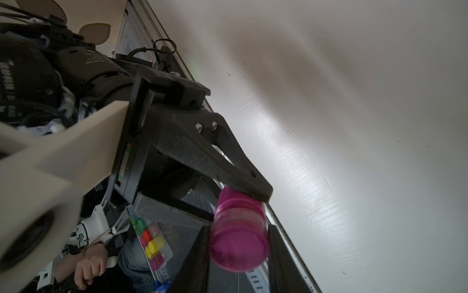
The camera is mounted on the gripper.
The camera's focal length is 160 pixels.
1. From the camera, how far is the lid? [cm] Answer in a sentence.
The distance from the camera to the lid is 8.3 cm.
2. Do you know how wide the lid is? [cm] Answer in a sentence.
The span of the lid from edge to edge is 3.0 cm.
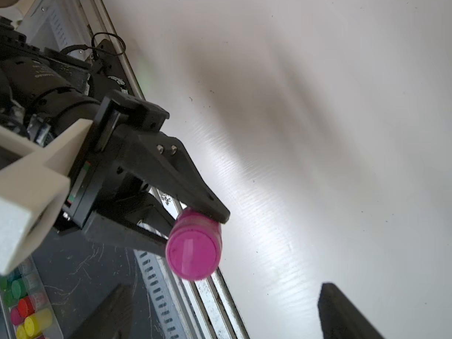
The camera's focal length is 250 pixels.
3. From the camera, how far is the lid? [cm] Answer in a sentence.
The distance from the camera to the lid is 14.6 cm.
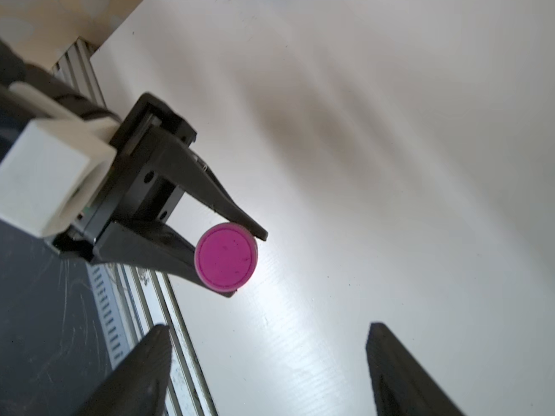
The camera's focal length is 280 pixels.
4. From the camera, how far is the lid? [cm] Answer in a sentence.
The distance from the camera to the lid is 15.9 cm.
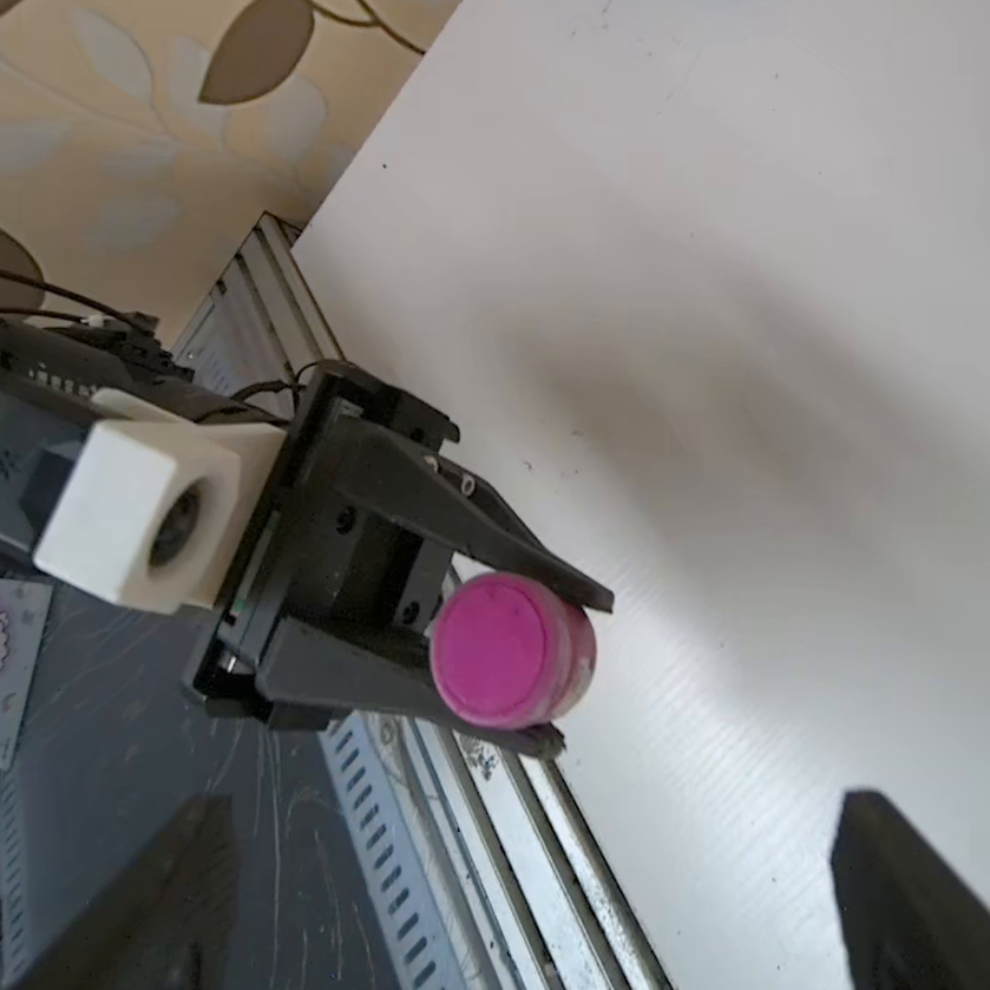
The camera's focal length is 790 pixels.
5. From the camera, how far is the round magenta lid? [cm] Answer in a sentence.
The distance from the camera to the round magenta lid is 18.7 cm.
